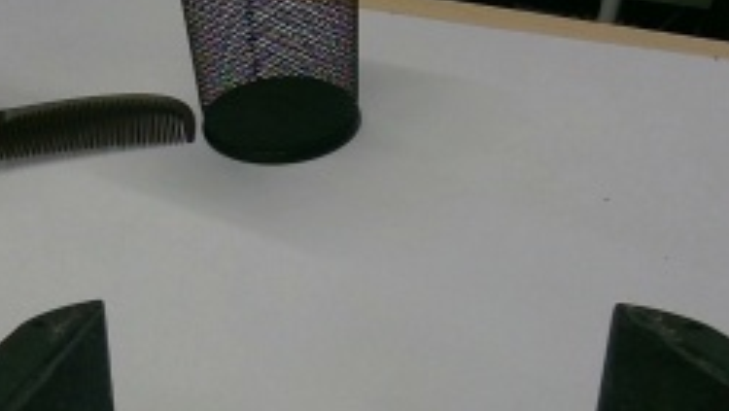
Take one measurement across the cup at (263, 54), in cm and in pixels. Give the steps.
Actual size ~ 7.5 cm
Edges: (192, 56), (356, 53)
Apparent size = sqrt((356 - 192)**2 + (56 - 53)**2) = 164 px
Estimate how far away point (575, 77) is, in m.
0.354
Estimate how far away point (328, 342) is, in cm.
22.2
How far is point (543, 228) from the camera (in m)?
0.259
